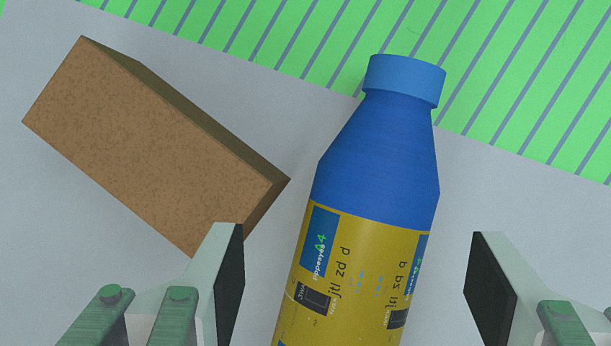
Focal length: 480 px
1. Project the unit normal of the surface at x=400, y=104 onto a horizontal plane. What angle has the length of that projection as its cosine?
around 70 deg
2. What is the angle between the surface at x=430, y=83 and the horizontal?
around 37 deg
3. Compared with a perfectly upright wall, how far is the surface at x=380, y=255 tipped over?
around 76 deg
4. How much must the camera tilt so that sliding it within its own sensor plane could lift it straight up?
around 84 deg
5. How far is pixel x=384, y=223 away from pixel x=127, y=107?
around 100 millimeters
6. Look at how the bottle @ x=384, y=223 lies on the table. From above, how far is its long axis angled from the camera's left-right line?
around 75 deg
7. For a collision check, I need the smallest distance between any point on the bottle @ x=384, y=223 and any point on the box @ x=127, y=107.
around 12 millimeters
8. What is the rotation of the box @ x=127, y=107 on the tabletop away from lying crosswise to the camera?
around 37 deg
